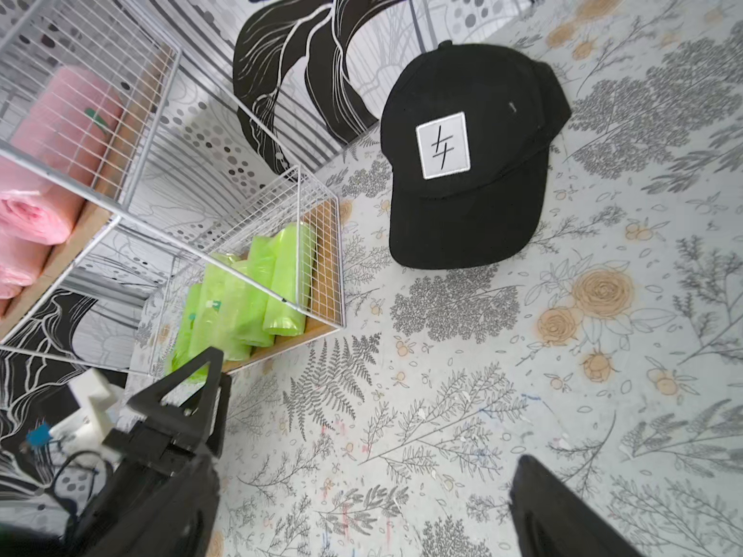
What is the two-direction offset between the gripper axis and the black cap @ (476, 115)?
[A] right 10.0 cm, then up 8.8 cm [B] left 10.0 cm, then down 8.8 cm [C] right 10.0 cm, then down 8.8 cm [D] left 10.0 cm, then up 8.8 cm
A
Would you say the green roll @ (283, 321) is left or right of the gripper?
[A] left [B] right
A
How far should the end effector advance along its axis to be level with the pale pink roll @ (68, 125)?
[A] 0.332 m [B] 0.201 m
B
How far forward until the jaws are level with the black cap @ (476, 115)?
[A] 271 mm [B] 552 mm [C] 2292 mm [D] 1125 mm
A
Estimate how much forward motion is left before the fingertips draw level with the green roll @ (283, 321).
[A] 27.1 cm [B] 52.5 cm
A
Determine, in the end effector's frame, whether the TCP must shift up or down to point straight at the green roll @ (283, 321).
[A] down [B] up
A
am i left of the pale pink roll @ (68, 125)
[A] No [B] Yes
A
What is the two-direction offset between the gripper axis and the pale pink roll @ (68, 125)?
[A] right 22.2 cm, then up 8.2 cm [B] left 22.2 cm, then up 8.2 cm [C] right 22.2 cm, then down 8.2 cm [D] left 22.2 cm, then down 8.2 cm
B
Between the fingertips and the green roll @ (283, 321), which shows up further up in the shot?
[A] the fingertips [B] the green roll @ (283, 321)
B
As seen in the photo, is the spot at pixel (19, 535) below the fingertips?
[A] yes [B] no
A
